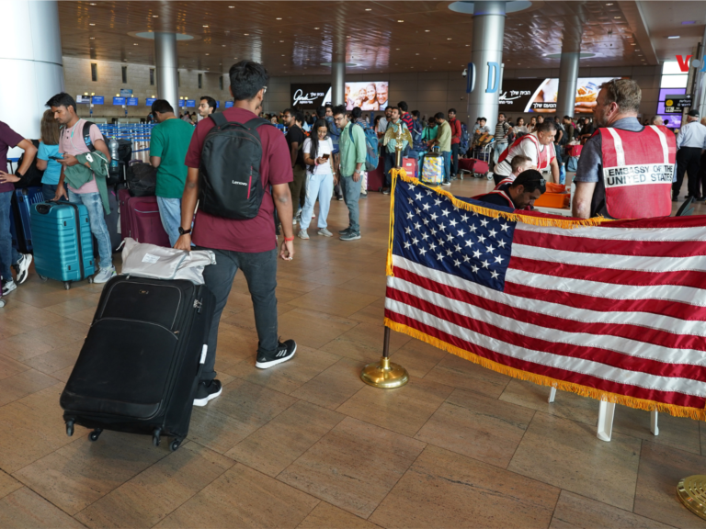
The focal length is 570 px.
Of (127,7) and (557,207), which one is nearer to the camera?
(557,207)

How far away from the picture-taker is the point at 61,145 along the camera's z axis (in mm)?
5305

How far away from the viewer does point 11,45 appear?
6.09 metres

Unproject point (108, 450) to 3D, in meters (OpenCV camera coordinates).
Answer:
(-1.22, 0.93, 2.80)

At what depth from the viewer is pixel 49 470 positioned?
8.56ft

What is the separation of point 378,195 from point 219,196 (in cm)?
988

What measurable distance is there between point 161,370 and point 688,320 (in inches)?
92.8

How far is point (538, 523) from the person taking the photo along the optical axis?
7.82 feet

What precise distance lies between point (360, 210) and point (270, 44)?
19.0m

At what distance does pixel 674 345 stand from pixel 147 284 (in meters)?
2.45

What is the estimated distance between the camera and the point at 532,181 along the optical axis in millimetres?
3887

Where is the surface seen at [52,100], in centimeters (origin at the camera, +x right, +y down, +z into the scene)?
(-275, -150, 512)

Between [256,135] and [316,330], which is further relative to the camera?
[316,330]

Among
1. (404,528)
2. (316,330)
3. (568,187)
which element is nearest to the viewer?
(404,528)

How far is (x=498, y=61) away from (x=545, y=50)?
12691 millimetres

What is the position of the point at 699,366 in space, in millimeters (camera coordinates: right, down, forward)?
(1538, 456, 2619)

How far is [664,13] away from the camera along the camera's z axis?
61.9 feet

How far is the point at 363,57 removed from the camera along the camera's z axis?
30820 mm

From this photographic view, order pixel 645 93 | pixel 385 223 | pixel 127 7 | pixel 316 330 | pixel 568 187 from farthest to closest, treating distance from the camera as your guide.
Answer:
pixel 645 93 → pixel 127 7 → pixel 385 223 → pixel 568 187 → pixel 316 330

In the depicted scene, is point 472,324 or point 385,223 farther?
point 385,223

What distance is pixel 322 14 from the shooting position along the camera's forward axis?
1860cm

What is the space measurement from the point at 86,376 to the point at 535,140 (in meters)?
4.76

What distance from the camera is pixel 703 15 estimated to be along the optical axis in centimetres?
1939
